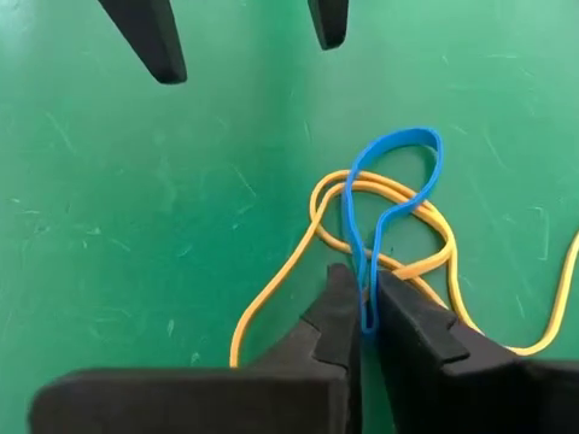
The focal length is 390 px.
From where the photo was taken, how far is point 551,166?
13.1 cm

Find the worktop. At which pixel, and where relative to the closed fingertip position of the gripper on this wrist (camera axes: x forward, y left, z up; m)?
(81,217), offset (0.021, 0.086, 0.019)

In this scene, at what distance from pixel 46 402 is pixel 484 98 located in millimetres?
163

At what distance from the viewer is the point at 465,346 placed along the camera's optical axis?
6.2 cm

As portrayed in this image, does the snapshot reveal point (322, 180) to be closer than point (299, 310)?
No

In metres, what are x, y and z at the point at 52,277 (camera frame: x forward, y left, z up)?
(0.118, 0.067, -0.017)

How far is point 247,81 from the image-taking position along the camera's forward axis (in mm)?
158

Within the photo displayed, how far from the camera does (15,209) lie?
0.430ft

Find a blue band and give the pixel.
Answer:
[386,211]

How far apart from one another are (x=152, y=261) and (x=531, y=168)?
0.130 metres

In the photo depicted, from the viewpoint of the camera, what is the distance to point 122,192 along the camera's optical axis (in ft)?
0.435

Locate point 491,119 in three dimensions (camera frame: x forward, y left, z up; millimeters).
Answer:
(143, -78, 37)

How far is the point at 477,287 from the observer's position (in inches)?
4.31

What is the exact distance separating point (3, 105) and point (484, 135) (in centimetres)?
18.0

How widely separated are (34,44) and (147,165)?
88 mm

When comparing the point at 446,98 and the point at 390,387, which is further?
the point at 446,98

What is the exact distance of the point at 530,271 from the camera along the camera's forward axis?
0.364 feet

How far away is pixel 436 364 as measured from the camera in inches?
2.58

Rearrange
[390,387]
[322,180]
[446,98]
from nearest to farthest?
1. [390,387]
2. [322,180]
3. [446,98]
